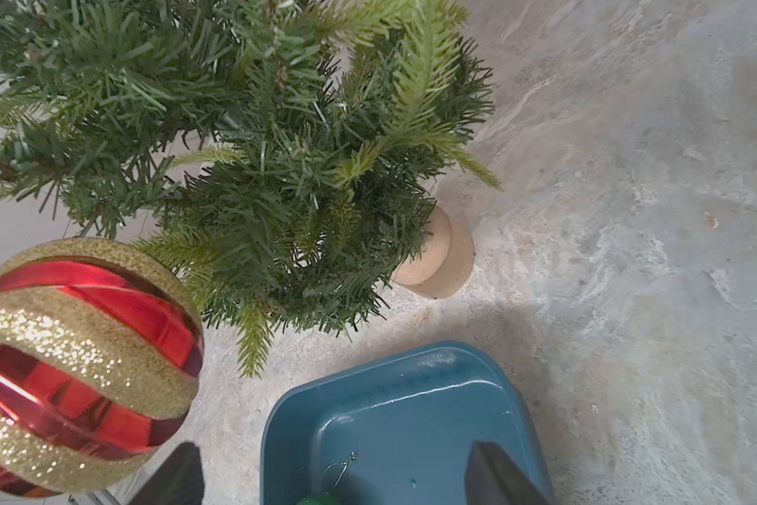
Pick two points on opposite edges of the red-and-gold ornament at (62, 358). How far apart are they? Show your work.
True size ≈ 8.1 cm
Opposite edges: (6, 262), (130, 473)
Size in pixels = √((130 − 6)² + (473 − 262)²) = 245 px
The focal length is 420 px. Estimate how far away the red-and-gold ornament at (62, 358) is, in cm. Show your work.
Distance from the camera = focal length × true size / size in pixels = 420 × 8.1 / 245 = 13.9 cm
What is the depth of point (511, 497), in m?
0.074
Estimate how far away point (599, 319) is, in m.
0.313
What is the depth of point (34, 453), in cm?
12.7
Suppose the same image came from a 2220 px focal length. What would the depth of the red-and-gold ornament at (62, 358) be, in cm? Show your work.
Distance from the camera = focal length × true size / size in pixels = 2220 × 8.1 / 245 = 73.4 cm
